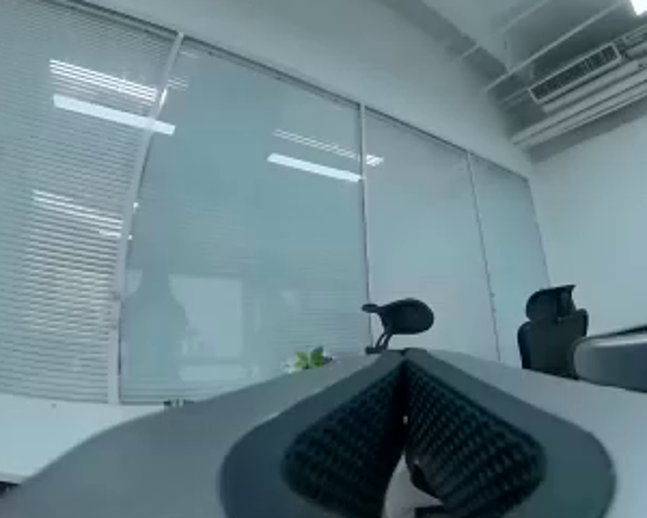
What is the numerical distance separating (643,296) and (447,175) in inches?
82.08

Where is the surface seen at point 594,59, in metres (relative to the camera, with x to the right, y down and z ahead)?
(2.214, -1.586, 1.753)

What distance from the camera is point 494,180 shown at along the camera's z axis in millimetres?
2487

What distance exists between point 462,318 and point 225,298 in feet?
4.712

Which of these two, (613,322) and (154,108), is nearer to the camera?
(154,108)

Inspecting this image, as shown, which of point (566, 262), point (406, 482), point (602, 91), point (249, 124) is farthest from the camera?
point (566, 262)

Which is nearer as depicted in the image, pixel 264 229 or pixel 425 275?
pixel 264 229

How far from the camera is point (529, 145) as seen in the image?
2771mm

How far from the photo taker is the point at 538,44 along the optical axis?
2101 millimetres

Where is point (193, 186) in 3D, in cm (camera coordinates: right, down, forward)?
(-53.6, -27.4, 130.1)

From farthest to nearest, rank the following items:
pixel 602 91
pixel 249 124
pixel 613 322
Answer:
pixel 613 322, pixel 602 91, pixel 249 124

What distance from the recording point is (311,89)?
64.91 inches

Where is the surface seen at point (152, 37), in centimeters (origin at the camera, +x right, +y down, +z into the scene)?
(-84.5, -95.2, 124.4)

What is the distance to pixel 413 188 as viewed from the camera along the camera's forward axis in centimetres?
193.5

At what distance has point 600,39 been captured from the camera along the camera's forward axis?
1.844 meters

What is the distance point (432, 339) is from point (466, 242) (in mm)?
756

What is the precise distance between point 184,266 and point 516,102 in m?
3.398

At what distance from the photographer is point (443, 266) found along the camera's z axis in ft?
6.483

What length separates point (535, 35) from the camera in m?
2.020

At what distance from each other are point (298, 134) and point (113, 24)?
1029 millimetres

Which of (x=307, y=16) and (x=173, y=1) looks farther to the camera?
(x=307, y=16)

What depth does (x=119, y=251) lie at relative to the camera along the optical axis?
113.4 centimetres

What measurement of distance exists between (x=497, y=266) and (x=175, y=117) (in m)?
2.310
